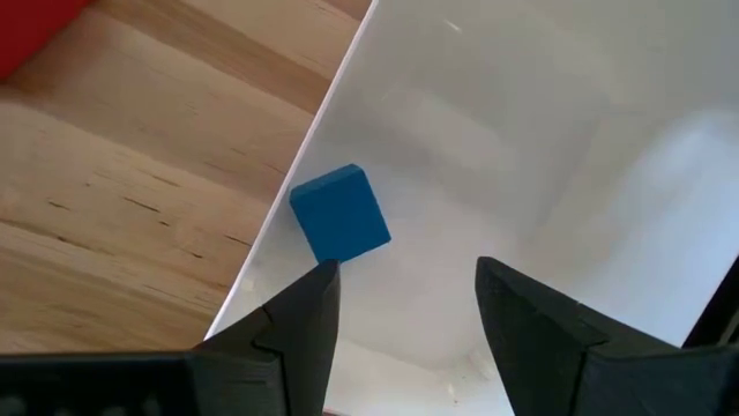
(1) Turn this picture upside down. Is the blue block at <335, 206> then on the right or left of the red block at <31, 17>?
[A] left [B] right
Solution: [A] left
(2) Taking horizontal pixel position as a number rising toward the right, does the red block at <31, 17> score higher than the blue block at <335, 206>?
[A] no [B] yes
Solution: [A] no
